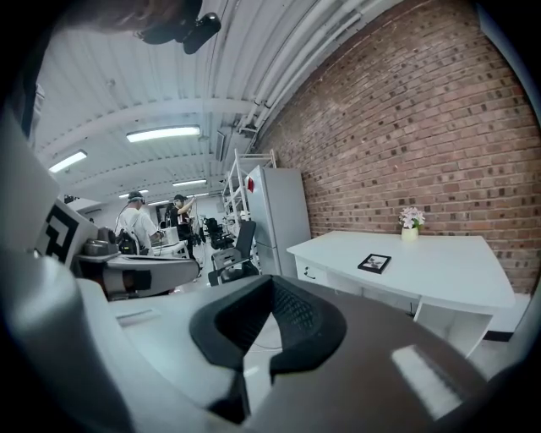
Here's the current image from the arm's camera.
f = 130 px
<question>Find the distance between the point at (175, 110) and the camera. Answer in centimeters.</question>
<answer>121.7 centimeters</answer>
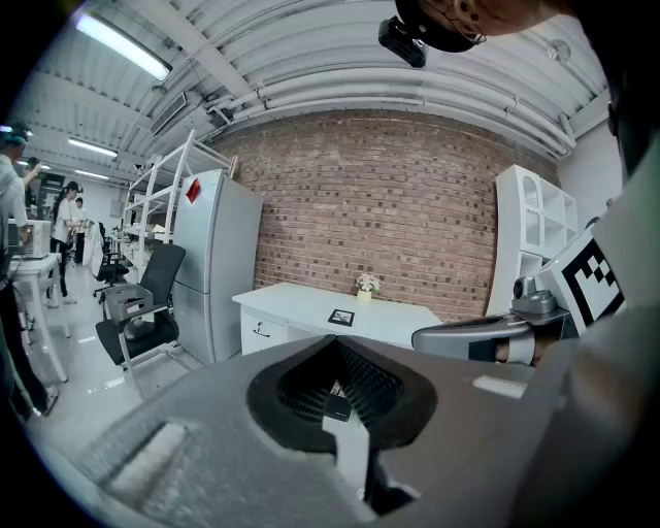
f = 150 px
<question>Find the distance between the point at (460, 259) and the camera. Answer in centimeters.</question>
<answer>102.7 centimeters</answer>
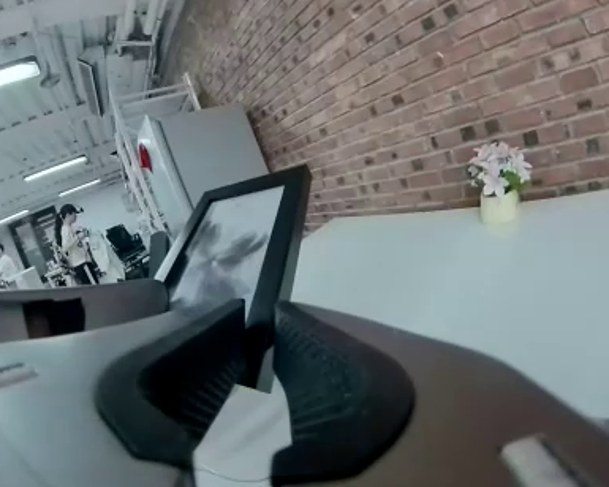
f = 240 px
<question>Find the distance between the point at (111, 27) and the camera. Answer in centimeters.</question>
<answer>108.2 centimeters</answer>
